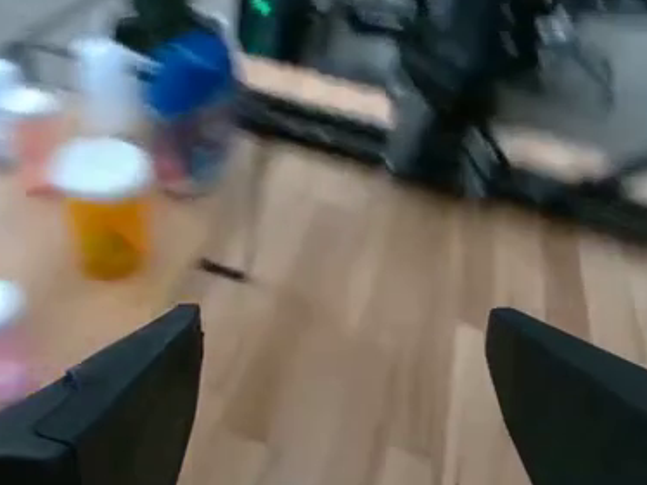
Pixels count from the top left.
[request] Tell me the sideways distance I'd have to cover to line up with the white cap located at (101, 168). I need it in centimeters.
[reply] Around 11.4 cm to the left.
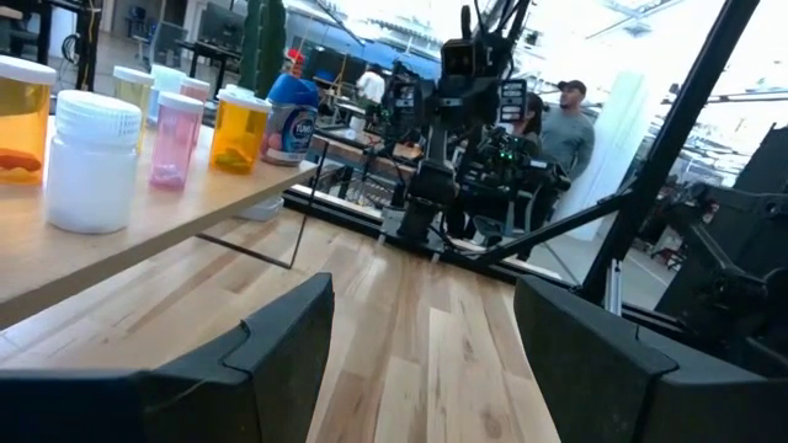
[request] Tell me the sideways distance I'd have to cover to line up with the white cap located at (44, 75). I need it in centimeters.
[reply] Around 19.4 cm to the left.
